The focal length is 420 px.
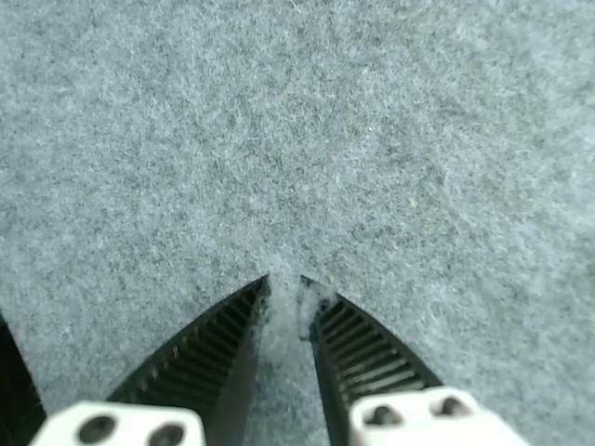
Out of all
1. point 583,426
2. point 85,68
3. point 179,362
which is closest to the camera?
point 179,362

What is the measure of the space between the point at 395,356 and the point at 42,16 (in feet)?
0.54

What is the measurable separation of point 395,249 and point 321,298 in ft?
0.09

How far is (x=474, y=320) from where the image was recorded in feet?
0.39

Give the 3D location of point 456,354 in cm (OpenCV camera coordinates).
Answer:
(4.5, 3.8, 11.9)

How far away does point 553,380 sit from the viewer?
0.12 metres

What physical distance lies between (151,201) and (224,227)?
0.03m

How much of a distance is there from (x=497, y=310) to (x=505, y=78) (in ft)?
0.22

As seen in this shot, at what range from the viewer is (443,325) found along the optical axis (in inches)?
4.74

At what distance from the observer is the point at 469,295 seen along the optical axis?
0.12m

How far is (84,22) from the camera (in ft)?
0.49

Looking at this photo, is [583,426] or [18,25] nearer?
[583,426]

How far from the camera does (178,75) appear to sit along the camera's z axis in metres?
0.14

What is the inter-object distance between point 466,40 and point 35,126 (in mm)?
146

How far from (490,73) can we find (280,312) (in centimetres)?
9.6

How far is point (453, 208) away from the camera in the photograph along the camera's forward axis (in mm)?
123

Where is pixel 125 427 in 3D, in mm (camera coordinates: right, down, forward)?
(-28, 33, 68)

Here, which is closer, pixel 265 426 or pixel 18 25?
pixel 265 426

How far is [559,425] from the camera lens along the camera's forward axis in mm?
114

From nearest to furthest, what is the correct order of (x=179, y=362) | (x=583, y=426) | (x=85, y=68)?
(x=179, y=362)
(x=583, y=426)
(x=85, y=68)

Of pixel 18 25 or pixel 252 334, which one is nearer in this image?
pixel 252 334

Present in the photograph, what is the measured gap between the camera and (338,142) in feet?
0.43

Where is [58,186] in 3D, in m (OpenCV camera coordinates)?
(-0.082, -0.012, 0.145)
